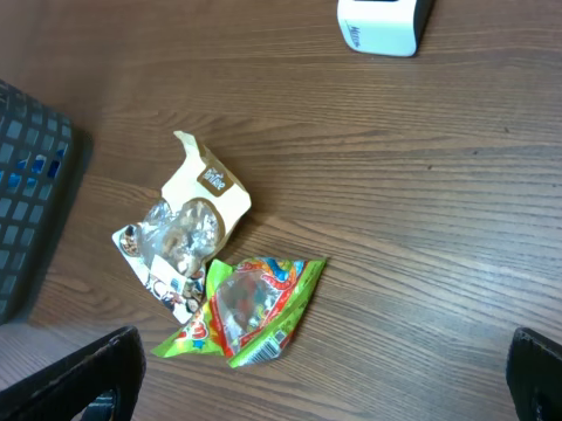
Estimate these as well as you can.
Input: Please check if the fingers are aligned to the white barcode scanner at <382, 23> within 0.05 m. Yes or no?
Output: No
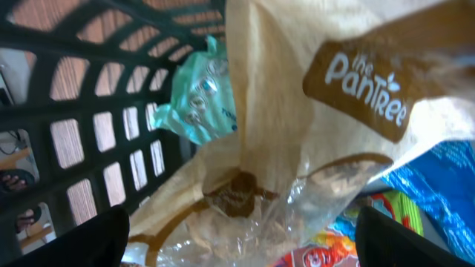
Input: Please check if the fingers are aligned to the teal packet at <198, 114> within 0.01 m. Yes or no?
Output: No
